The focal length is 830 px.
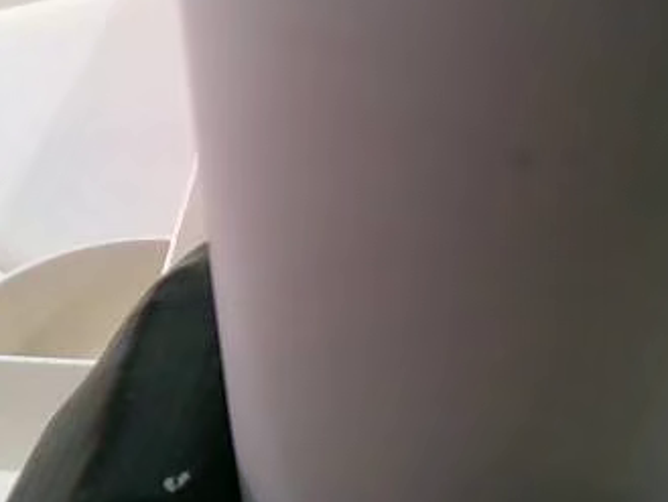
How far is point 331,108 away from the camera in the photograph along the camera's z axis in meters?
0.05

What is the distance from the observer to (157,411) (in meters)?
0.06

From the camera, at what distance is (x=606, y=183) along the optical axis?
48 millimetres

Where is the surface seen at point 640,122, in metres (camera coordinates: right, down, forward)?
(0.017, -0.007, 0.045)

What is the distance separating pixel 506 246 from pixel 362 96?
0.01m

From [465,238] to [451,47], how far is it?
0.01 m

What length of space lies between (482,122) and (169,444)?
0.03 meters

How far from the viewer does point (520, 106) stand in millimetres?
45

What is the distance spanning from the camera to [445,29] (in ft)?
0.14

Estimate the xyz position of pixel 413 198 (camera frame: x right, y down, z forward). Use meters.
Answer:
(0.005, -0.003, 0.050)

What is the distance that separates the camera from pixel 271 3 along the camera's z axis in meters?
0.05

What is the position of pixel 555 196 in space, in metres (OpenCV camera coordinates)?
(0.013, -0.003, 0.049)

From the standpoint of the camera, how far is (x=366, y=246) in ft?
0.18

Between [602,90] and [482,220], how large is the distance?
0.035 feet

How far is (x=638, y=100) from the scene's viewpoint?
4.5 centimetres

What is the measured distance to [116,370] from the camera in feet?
0.22
